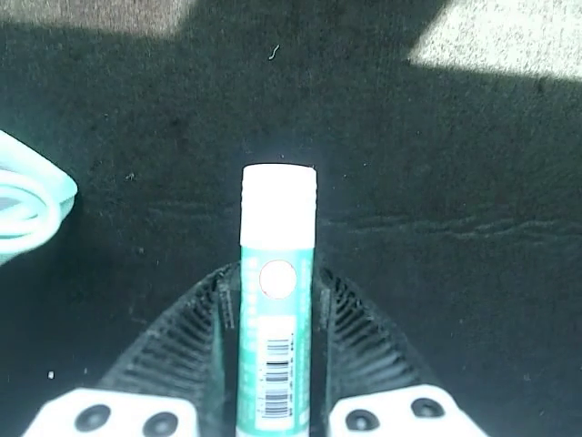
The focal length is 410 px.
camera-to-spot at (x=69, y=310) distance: 276 millimetres
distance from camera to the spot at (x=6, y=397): 288 millimetres
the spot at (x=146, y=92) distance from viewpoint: 261 millimetres
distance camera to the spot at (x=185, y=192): 267 millimetres
